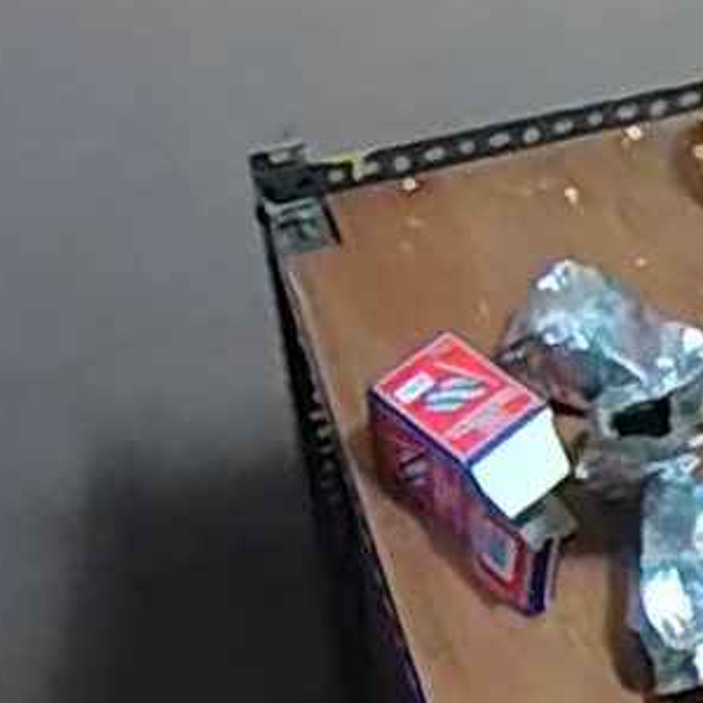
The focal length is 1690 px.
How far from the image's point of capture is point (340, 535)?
1195 mm

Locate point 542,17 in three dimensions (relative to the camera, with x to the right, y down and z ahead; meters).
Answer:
(0.144, -0.252, 1.268)

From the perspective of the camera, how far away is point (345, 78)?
1.252 metres

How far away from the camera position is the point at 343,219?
930 millimetres

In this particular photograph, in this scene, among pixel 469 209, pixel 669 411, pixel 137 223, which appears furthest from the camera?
pixel 137 223

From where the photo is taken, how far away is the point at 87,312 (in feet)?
4.321

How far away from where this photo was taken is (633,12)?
1.288 m

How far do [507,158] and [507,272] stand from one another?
84 mm

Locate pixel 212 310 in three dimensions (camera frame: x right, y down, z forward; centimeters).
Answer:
(-11.0, -3.2, 134.8)

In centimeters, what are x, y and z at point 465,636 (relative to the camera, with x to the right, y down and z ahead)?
(4.9, 12.4, 73.0)

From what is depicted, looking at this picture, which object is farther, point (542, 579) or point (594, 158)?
point (594, 158)

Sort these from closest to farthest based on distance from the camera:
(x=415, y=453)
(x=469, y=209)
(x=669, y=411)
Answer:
(x=669, y=411), (x=415, y=453), (x=469, y=209)

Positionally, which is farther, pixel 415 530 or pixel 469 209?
pixel 469 209

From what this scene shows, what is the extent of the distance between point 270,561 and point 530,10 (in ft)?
1.736

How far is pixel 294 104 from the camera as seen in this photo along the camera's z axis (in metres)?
1.256

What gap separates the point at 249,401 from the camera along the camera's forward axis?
1.372 meters

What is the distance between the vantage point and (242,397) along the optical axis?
1.368 m

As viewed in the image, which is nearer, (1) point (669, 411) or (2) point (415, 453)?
(1) point (669, 411)

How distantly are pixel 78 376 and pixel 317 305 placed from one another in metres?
0.486

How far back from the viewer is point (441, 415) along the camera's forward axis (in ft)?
2.477

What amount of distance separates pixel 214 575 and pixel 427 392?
0.757 m

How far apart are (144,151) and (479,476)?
1.887 ft

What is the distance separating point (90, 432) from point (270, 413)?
14.5 centimetres
